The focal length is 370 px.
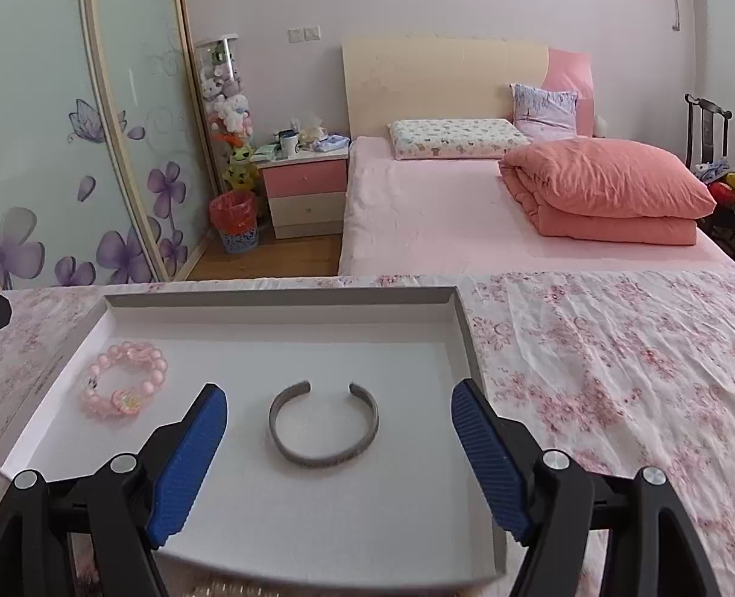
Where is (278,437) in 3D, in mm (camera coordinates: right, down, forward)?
(-53, 86, 214)

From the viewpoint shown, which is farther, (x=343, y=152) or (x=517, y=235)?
(x=343, y=152)

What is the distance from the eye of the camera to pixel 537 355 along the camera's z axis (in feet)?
0.843

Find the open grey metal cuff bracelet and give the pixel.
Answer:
(324, 431)

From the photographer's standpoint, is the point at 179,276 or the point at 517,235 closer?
the point at 517,235

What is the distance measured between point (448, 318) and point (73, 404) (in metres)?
0.314

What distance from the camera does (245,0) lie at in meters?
1.484

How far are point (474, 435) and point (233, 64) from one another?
2103mm

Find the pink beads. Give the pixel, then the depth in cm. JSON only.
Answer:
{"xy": [124, 379], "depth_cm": 24.9}

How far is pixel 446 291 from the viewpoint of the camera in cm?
27.8

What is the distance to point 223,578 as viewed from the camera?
13.8cm

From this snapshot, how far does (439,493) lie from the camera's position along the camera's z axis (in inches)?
7.06

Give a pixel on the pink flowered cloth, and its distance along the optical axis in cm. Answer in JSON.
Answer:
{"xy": [643, 369], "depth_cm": 22.9}

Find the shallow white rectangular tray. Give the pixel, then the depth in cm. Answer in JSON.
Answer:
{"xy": [281, 298], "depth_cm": 29.0}

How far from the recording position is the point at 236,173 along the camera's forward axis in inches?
74.75

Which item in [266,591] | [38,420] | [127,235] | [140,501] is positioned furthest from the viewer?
[127,235]

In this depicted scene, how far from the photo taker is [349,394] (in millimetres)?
239

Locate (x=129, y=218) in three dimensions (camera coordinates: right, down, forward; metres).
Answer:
(-1.002, -0.338, 1.316)

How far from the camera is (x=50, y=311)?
1.116ft

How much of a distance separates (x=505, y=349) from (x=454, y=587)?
182mm

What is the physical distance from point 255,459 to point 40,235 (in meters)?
1.178
